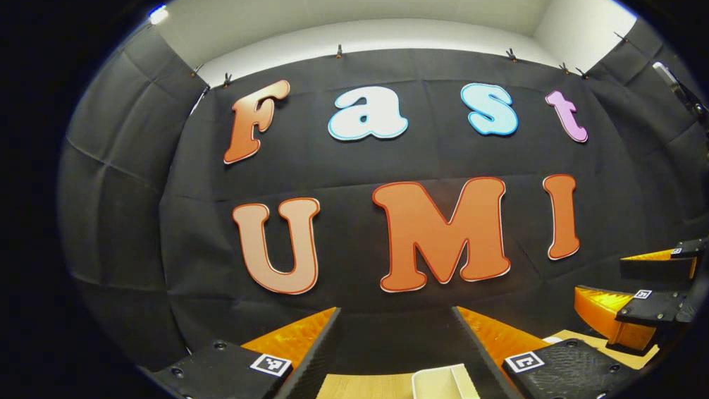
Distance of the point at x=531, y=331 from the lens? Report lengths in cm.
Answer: Roughly 42 cm
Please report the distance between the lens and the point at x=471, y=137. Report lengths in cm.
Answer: Roughly 58 cm
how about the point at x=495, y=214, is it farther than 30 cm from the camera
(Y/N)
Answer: Y
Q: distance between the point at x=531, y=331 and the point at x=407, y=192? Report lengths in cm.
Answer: Roughly 65 cm
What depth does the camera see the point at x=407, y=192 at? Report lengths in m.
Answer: Roughly 0.58 m
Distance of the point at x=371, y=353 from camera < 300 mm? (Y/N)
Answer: N
